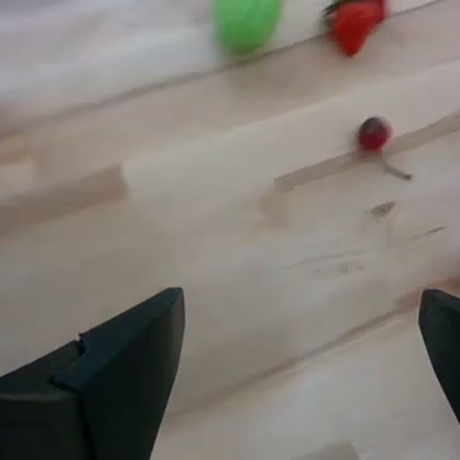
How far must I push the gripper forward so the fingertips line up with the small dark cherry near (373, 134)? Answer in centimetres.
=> ~19.9 centimetres
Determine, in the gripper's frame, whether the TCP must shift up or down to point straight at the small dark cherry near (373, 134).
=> up
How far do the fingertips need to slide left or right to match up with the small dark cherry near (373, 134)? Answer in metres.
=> 0.064 metres right
